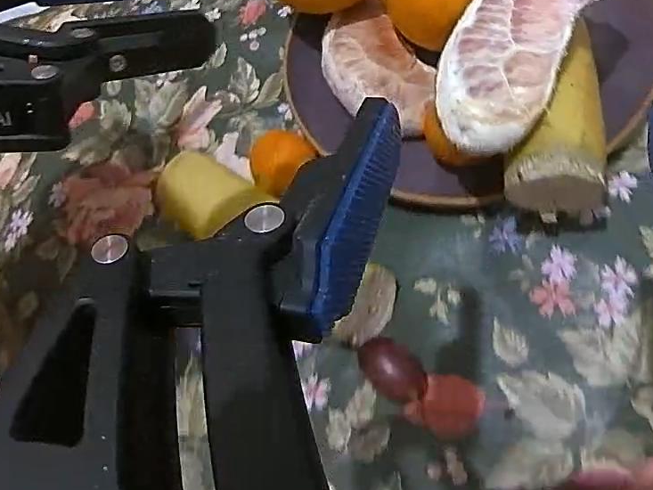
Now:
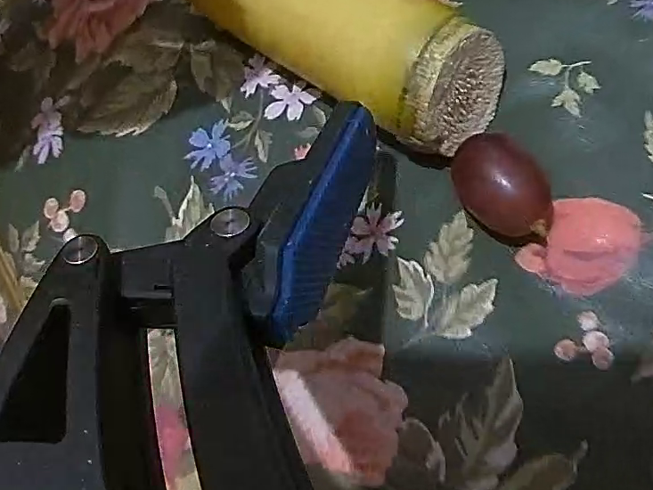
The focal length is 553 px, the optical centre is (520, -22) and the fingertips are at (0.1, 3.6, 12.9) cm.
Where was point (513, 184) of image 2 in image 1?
[395, 370]
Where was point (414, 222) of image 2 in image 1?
[339, 385]
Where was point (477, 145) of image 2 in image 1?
[372, 345]
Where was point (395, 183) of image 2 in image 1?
[324, 361]
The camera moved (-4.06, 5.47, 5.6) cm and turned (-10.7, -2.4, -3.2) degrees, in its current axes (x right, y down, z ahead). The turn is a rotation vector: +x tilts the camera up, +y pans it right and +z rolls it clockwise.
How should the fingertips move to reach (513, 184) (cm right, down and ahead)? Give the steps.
Same point in image 1: (395, 370)
Lens distortion: too large to triangulate
Estimated depth: about 11.3 cm
Right of the camera: about -0.2 cm
Down from the camera: about 4.4 cm
Offset = (right, down, depth) - fingertips = (-0.2, 4.4, 11.3) - (0.1, 3.6, 12.9) = (-0.3, 0.8, -1.6) cm
If I closed now, would that point be between the fingertips? yes
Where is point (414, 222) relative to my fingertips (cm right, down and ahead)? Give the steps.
Same point in image 1: (339, 385)
Lens distortion: too large to triangulate
Estimated depth: about 12.0 cm
Right of the camera: about -2.5 cm
Down from the camera: about 5.8 cm
Offset = (right, down, depth) - fingertips = (-2.5, 5.8, 12.0) - (0.1, 3.6, 12.9) = (-2.6, 2.2, -0.9) cm
If I closed now, would that point be between the fingertips? no
